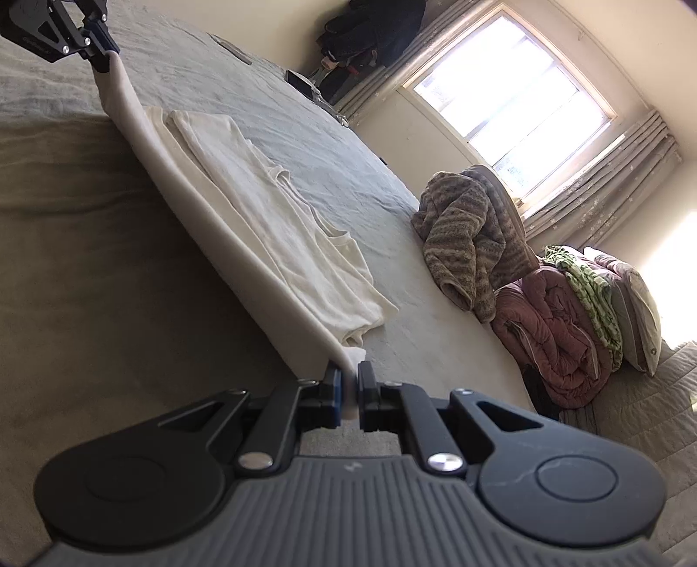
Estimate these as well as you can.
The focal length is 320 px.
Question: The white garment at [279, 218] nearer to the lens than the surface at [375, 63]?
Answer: Yes

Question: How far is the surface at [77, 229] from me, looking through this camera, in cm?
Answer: ~15.9 cm

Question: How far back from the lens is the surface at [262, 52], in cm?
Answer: ~180.9 cm

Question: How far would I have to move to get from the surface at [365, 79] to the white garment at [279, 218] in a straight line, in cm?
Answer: ~248.0 cm

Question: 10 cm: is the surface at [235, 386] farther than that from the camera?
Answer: Yes

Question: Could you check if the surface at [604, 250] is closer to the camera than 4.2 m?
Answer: Yes

